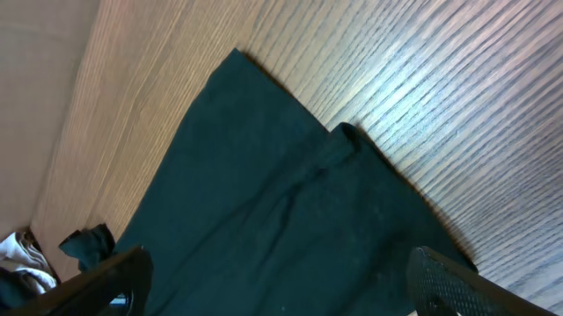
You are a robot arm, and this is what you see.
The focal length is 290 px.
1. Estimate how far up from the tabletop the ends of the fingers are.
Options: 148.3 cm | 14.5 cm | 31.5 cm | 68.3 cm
14.5 cm
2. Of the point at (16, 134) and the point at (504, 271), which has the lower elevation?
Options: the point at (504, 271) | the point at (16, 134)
the point at (504, 271)
